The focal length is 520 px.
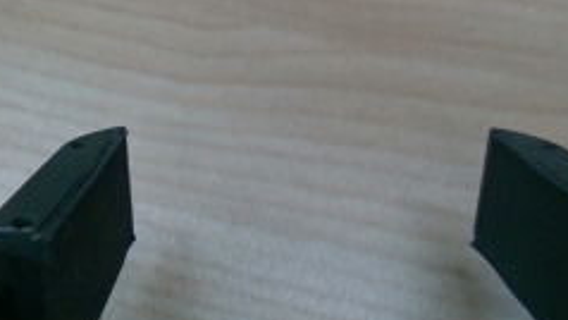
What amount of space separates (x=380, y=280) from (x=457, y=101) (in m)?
0.052

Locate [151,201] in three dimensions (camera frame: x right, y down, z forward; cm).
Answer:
(-3.3, 1.0, 12.7)

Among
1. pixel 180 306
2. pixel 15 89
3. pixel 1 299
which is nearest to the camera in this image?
pixel 1 299

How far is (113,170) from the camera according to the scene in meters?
0.085

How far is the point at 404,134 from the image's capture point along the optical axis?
0.438ft

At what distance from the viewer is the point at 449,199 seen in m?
0.127

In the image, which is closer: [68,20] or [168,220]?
[168,220]

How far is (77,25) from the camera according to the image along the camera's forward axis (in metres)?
0.149

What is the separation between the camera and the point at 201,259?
12.1 cm

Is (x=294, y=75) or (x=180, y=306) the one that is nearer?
(x=180, y=306)

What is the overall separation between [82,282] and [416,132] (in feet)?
0.293

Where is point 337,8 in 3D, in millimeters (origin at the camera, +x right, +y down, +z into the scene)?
(16, -44, 149)

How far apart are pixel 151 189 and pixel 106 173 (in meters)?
0.047

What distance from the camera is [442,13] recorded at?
148 millimetres

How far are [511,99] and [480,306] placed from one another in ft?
0.179

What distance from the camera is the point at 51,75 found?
0.142 metres

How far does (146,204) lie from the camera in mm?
127

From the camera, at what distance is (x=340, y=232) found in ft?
0.405

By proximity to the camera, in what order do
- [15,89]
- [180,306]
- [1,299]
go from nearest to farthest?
[1,299] → [180,306] → [15,89]

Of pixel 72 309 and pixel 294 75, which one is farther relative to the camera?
pixel 294 75

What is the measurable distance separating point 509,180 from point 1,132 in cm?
12.3

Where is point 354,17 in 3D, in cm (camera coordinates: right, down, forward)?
(2.0, -4.1, 14.8)

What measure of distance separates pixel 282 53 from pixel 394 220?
0.055 m
